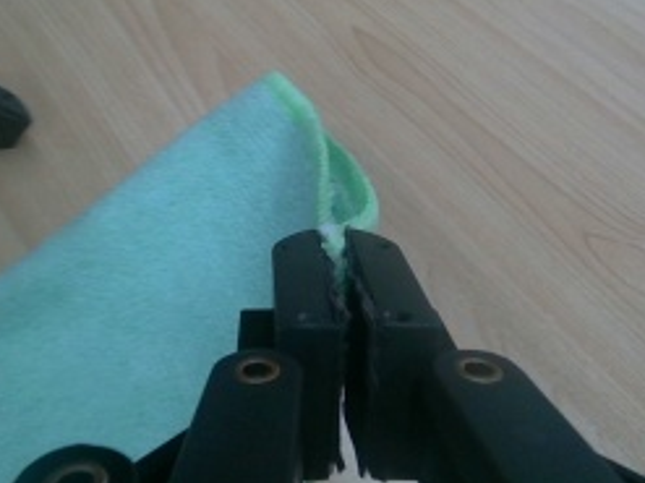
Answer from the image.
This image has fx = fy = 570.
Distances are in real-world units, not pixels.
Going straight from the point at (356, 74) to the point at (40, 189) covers five inches.
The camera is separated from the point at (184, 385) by seven inches.
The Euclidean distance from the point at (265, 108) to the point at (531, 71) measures four inches.
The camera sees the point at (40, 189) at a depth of eight inches.
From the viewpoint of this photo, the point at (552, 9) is ten inches away.
